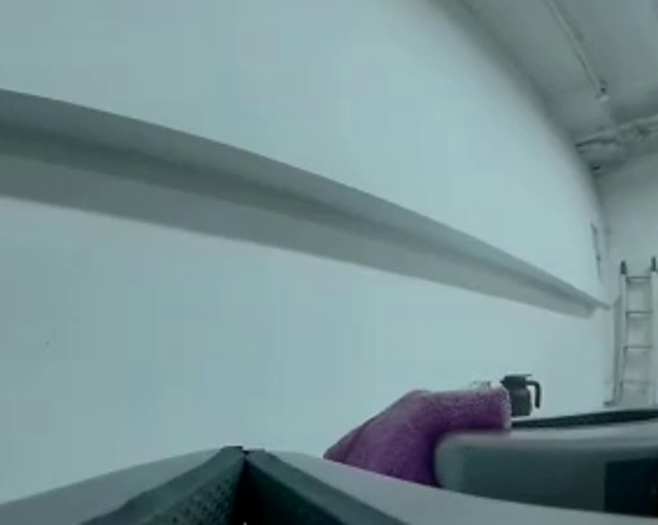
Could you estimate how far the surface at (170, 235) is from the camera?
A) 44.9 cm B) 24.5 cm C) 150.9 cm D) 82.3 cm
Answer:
D
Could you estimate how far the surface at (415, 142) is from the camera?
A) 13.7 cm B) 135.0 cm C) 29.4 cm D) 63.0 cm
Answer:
B
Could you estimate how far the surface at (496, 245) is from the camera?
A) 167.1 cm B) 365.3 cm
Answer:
A
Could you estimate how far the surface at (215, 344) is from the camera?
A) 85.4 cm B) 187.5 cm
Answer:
A
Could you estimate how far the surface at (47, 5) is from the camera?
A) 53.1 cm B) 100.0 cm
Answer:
A
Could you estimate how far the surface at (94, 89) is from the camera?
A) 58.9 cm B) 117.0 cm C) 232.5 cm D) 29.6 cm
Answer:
A
